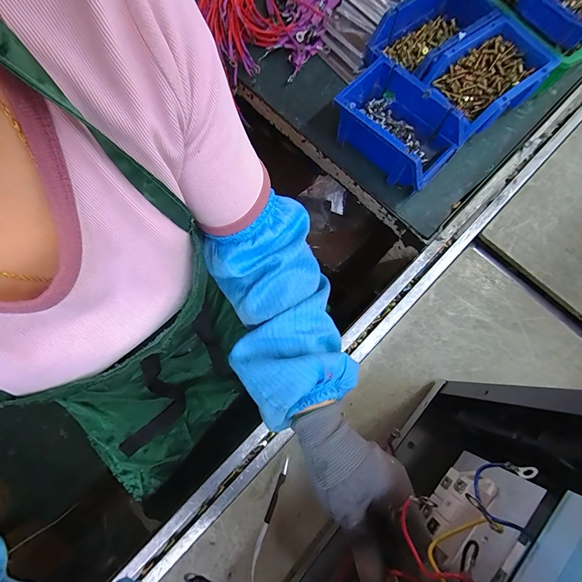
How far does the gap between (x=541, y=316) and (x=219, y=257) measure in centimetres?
44.8

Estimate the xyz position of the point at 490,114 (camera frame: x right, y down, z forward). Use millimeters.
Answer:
(276, -243, 436)

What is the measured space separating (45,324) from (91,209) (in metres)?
0.08

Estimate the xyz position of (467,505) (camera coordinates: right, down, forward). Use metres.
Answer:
(0.148, 0.180, 0.266)

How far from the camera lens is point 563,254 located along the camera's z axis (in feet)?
1.51

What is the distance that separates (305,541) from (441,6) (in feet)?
2.56

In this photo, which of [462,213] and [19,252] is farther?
[462,213]

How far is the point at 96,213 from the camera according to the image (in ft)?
0.63

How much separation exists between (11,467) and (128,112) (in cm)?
140.4

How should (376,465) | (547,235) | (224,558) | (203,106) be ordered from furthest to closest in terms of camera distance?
1. (547,235)
2. (224,558)
3. (376,465)
4. (203,106)

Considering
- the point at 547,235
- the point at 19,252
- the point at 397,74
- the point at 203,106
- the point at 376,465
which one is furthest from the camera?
the point at 547,235

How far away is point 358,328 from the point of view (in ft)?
1.45

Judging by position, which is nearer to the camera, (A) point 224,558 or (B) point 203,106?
(B) point 203,106

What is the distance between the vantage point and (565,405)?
0.21 metres

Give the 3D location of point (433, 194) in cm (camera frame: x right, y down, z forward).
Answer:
(21.2, -14.3, 46.9)

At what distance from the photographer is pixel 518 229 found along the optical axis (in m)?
0.47

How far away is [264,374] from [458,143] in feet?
1.35

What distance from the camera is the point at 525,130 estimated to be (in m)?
0.49

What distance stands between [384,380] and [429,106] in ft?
1.22

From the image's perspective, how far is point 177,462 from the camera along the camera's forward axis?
52.0 centimetres

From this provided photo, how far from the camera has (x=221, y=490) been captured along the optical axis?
0.40 meters

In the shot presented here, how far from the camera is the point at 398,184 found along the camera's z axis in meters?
0.47

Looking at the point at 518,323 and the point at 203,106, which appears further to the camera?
the point at 518,323
